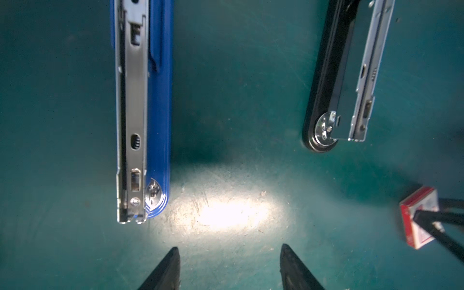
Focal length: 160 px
- To slide the black stapler at (326, 83) away from the centre of the photo, which side of it should I push, right or left?
- left
- From the middle of the image, which direction, right or left, should a sideways sweep go so that it meets the blue stapler at (155, 100) on its way to the border?
- left
- From the camera's view, the space between the blue stapler at (155, 100) and the black stapler at (326, 83) lies on which side of the black stapler at (326, 83), left or right?
- left
